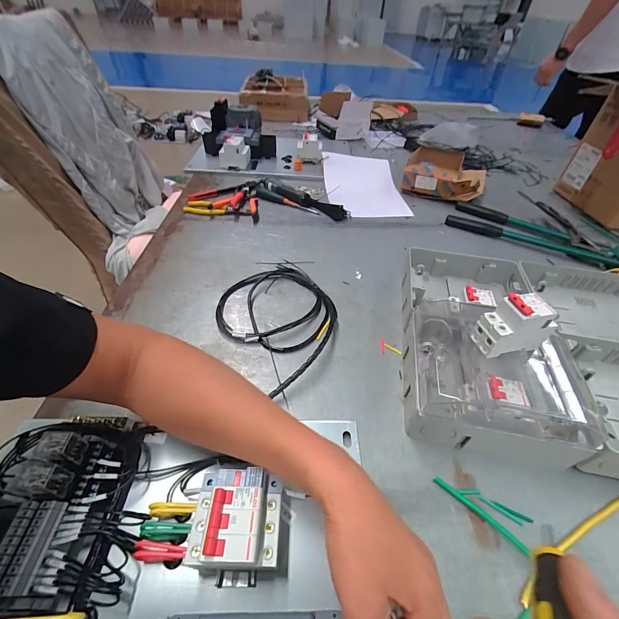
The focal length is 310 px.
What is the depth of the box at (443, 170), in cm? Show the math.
Endpoints: (404, 168), (485, 182)
Real span ≈ 24.4 cm
Apparent span = √((485 − 404)² + (182 − 168)²) = 82 px
Depth = focal length × real span / apparent span = 310 × 24.4 / 82 = 92.2 cm
